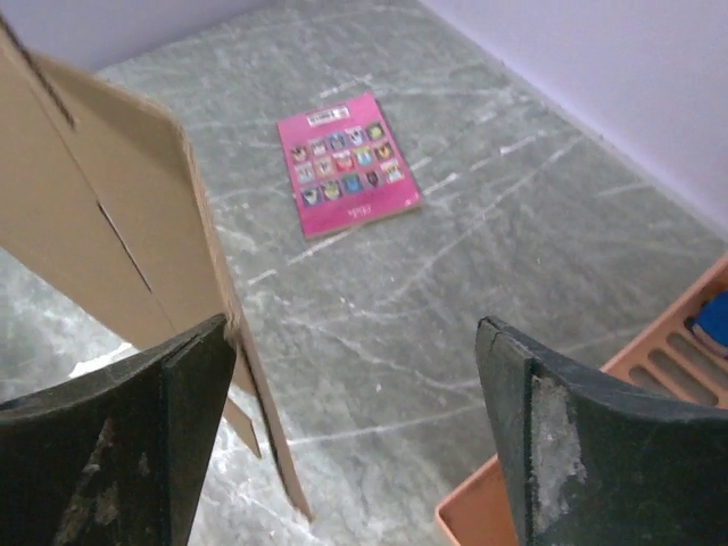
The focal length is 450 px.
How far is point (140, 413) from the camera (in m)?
0.076
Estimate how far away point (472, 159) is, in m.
0.512
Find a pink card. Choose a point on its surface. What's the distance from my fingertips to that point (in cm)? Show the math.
Where the fingertips would meet: at (363, 320), depth: about 14.9 cm
Pink card: at (349, 175), depth: about 50.9 cm
Forward = object depth - fingertip depth = 50.9 - 14.9 = 36.0 cm
Right of the fingertips: about -2.3 cm
Down from the fingertips: about -12.4 cm
Distance = sqrt(forward^2 + right^2 + down^2) = sqrt(36.0^2 + (-2.3)^2 + (-12.4)^2) = 38.1 cm
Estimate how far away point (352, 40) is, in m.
0.669
